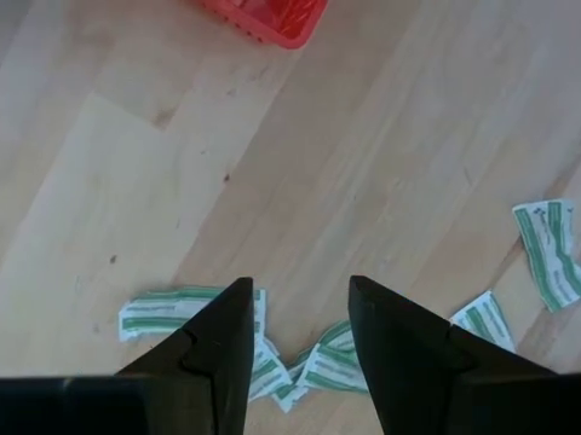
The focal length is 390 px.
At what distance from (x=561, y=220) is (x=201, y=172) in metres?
0.238

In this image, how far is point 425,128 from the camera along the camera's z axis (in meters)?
0.250

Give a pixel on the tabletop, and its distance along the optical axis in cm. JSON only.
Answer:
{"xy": [55, 181], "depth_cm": 21.7}

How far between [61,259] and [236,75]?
0.494 feet

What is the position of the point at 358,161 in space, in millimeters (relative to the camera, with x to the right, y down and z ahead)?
(42, -35, 246)

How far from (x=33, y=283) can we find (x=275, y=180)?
6.24 inches

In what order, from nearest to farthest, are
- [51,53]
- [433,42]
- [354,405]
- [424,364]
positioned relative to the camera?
[424,364]
[51,53]
[433,42]
[354,405]

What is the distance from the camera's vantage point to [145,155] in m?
0.223

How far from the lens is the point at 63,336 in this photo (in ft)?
0.757

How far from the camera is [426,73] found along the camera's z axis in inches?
9.62

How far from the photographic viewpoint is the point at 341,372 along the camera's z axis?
0.828ft

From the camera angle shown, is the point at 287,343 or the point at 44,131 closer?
the point at 44,131

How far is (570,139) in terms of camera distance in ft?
0.875

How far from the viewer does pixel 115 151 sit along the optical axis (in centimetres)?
22.0

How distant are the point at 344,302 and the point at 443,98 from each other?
0.467 feet

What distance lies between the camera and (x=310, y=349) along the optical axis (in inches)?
10.06

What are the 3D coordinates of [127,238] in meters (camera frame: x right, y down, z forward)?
(-0.098, 0.013, 0.229)
